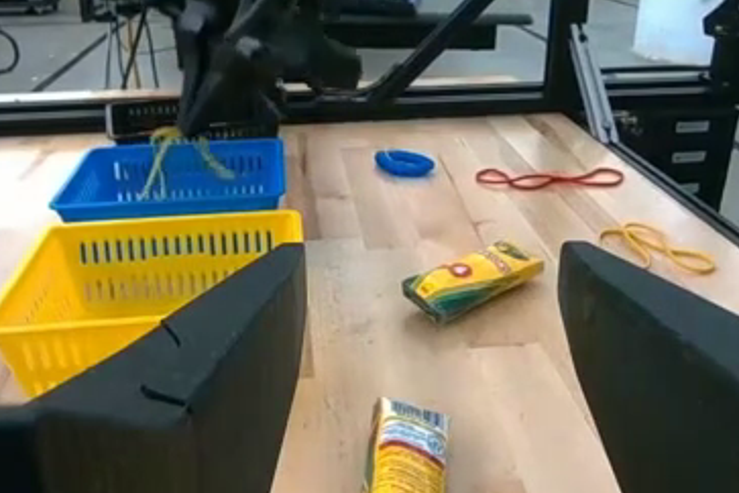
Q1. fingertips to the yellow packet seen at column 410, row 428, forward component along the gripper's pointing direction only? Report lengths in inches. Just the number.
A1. 5.2

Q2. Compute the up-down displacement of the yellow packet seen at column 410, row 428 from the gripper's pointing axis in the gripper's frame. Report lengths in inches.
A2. down: 6.1

